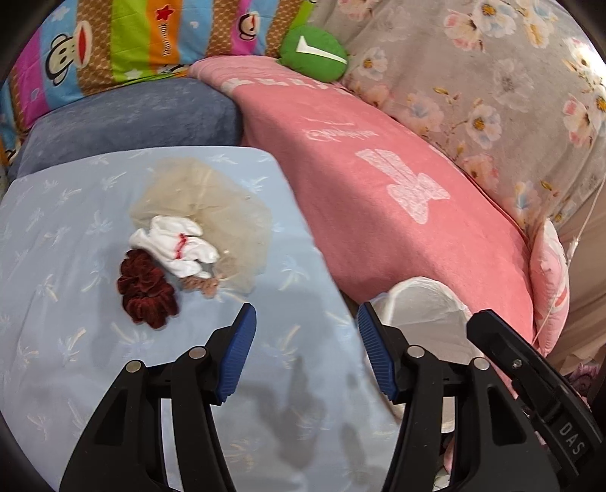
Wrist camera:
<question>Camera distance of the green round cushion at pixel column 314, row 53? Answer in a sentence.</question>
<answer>The estimated depth of the green round cushion at pixel column 314, row 53 from the camera is 83.2 centimeters.</answer>
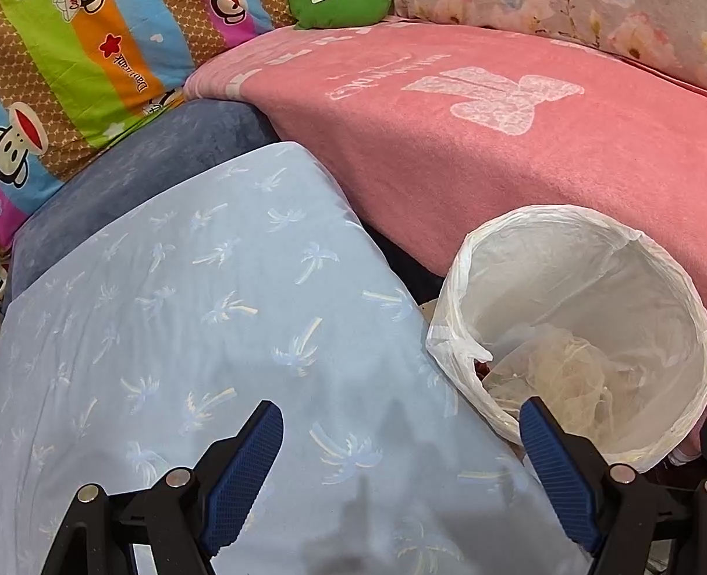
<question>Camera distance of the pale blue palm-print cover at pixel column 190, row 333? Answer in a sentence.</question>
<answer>The estimated depth of the pale blue palm-print cover at pixel column 190, row 333 from the camera is 31.1 centimeters.</answer>
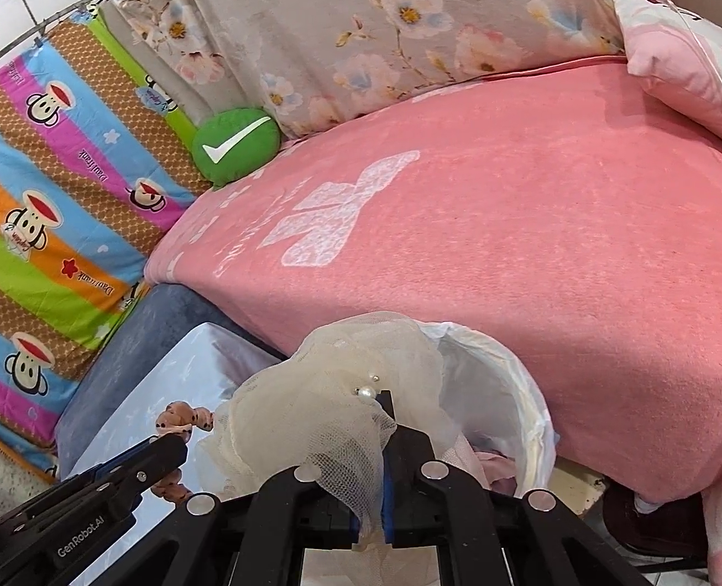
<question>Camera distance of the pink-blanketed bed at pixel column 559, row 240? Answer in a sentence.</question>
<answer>The estimated depth of the pink-blanketed bed at pixel column 559, row 240 from the camera is 25.7 centimeters.</answer>
